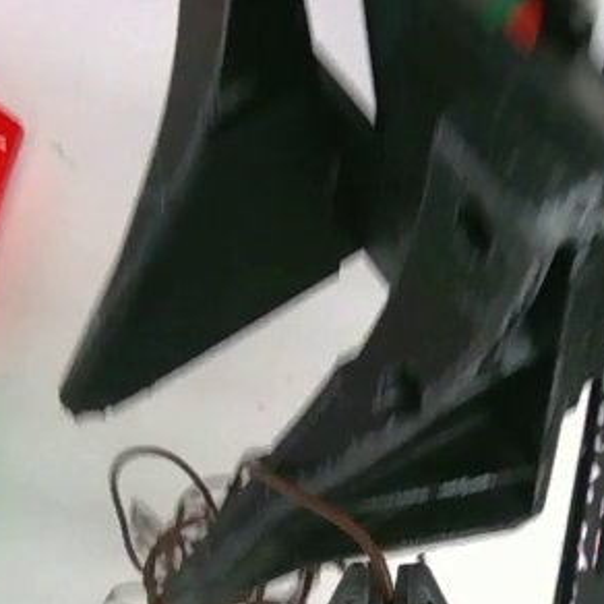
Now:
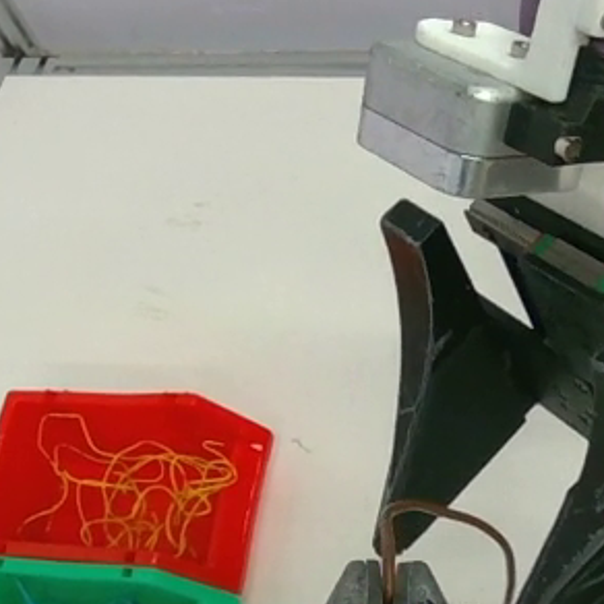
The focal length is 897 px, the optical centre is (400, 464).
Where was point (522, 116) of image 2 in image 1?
moved
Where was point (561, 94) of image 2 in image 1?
out of view
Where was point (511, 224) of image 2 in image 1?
out of view
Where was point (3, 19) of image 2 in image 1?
out of view
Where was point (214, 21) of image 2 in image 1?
out of view
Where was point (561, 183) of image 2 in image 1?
out of view
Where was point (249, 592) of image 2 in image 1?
out of view
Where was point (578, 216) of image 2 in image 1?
out of view
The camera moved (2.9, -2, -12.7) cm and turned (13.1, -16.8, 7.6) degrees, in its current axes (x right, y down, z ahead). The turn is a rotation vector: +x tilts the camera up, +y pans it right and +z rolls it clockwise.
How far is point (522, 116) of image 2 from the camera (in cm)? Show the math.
In image 1: it moved, so can't triangulate
Estimated depth ≈ 18.3 cm
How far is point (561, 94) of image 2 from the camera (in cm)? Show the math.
In image 1: out of view, so can't triangulate
Estimated depth ≈ 17.8 cm
